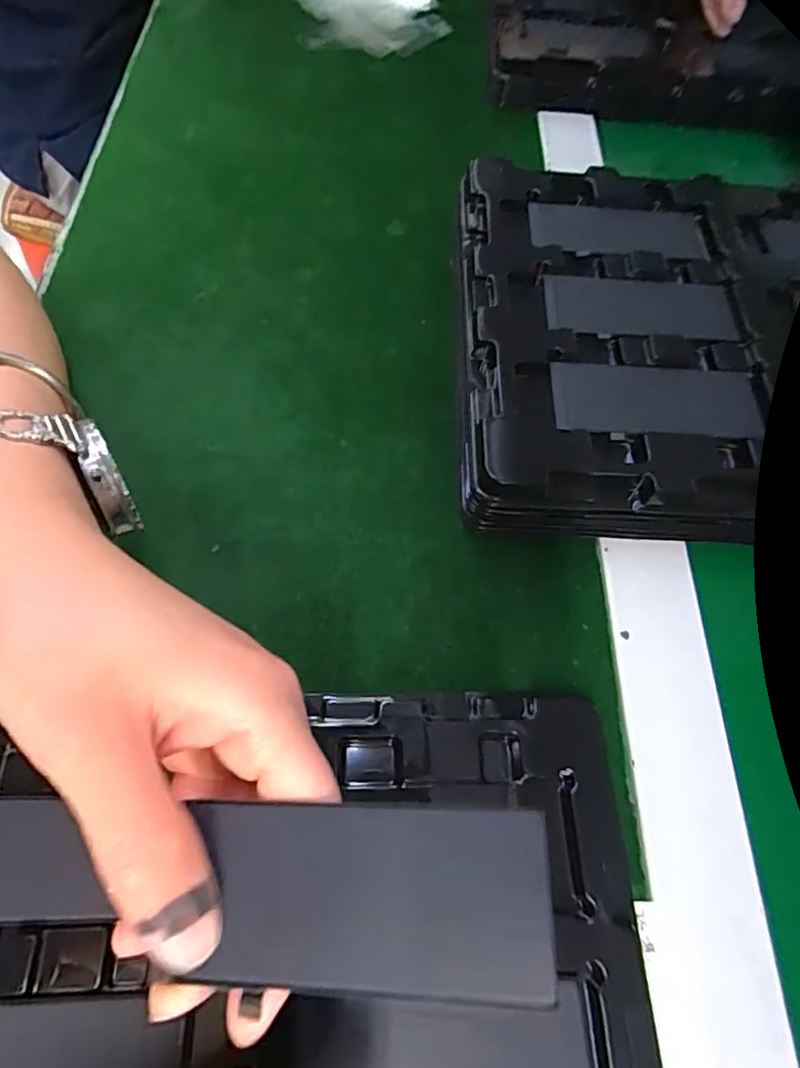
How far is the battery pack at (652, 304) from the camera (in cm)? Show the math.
Endpoints: (545, 305), (733, 316)
Physical size ≈ 9.3 cm
Size in the image = sqrt((733 - 545)^2 + (316 - 305)^2) = 188 px
Focal length ≈ 570 px
Depth = focal length * physical size / size in the image = 570 * 9.3 / 188 = 28.2 cm
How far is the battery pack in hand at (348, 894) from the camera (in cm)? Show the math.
Endpoints: (219, 894), (551, 909)
Physical size ≈ 7.9 cm
Size in the image = sqrt((551 - 219)^2 + (909 - 894)^2) = 332 px
Depth = focal length * physical size / size in the image = 570 * 7.9 / 332 = 13.6 cm
